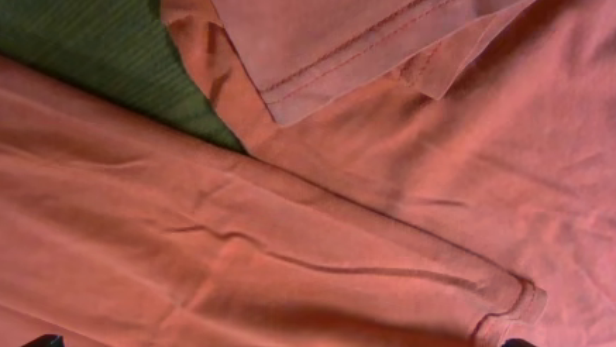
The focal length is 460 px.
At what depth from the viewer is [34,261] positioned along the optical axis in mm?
222

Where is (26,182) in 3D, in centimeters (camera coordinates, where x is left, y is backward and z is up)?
(13.3, -20.7, -0.4)

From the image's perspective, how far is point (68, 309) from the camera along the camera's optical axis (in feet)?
0.76

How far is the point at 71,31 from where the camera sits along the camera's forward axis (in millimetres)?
186

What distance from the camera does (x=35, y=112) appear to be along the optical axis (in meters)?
0.20

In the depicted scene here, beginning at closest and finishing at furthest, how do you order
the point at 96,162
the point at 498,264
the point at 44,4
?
the point at 44,4 < the point at 96,162 < the point at 498,264

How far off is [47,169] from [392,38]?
0.537 feet

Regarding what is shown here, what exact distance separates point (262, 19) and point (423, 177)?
0.10 m

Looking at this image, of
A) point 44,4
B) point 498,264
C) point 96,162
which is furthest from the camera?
point 498,264

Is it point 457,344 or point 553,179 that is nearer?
point 553,179

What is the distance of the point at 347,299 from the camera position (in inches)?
9.13

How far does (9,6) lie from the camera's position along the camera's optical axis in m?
0.18

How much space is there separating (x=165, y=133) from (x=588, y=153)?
188 millimetres

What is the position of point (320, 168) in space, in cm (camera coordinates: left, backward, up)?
(-0.5, -20.8, 0.2)

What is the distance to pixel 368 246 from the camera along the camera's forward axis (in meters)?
0.22

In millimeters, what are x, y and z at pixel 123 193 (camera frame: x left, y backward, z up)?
(87, -210, -10)

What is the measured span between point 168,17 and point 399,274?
0.16 metres

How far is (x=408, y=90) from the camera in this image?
7.74 inches

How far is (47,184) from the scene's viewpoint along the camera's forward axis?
20.8cm

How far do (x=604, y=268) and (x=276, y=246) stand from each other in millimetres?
161

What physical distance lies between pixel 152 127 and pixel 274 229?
73 millimetres

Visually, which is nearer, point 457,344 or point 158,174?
point 158,174
